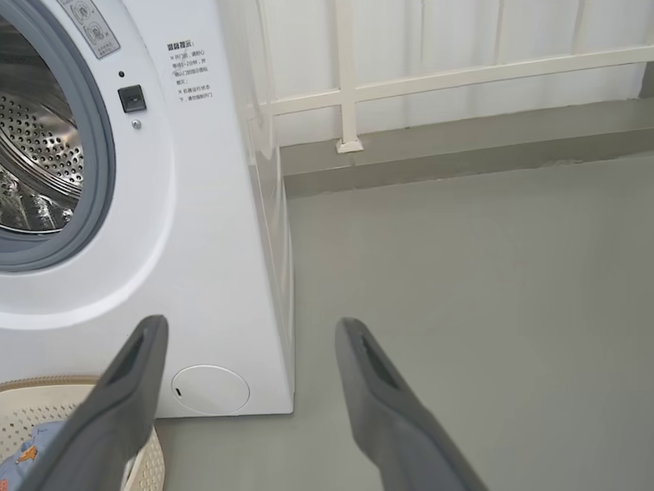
**What's the distance from my viewpoint to point (381, 22)?
1. 2322 mm
2. 1075 mm**
2.

**Is point (275, 373) farther from the camera than point (52, 263), or is it the other way around?
1. point (52, 263)
2. point (275, 373)**
2.

**Which is at less depth: point (629, 114) or point (587, 390)?
1. point (587, 390)
2. point (629, 114)**
1.

**depth from camera for point (646, 273)
1. 797 mm
2. 454 mm
3. 148 mm
4. 259 mm**
1.

**Tell me the distance between the camera and point (258, 108).
1. 476 mm
2. 881 mm**
1.

**In the actual world, point (275, 373) is how far from point (381, 22)?
1. 2694 mm
2. 902 mm
3. 1559 mm**
2.

**How far from point (629, 114) is point (587, 390)?
1. 892 mm
2. 580 mm**
1.

**Tell me how far it is between point (646, 273) and point (258, 108).
1. 1519 mm
2. 702 mm**
2.

